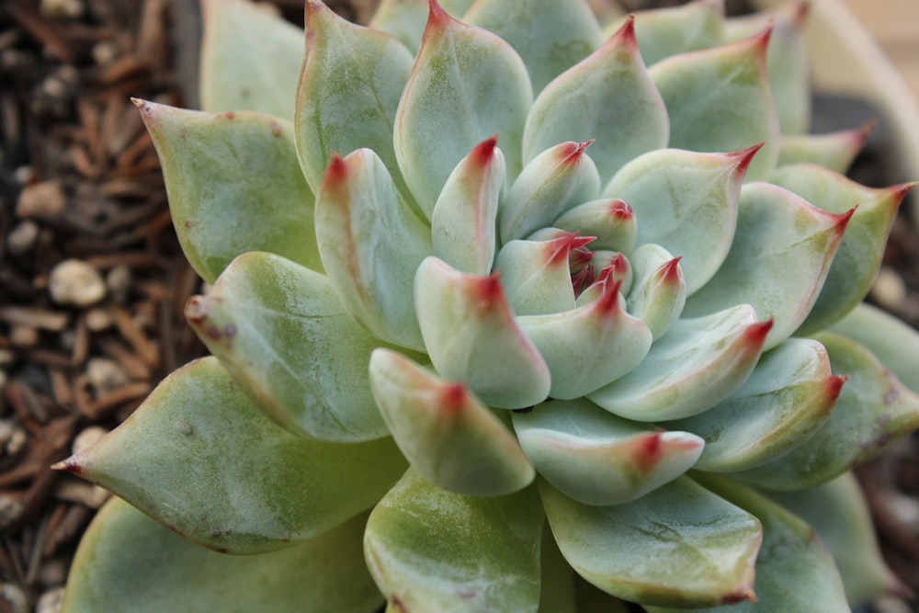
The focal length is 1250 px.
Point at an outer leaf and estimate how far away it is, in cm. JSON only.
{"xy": [226, 479], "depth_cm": 10.9}
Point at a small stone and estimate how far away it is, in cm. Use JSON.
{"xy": [75, 284], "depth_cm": 13.9}
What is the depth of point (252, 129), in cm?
11.8
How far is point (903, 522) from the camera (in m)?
0.155
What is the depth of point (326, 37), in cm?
11.3
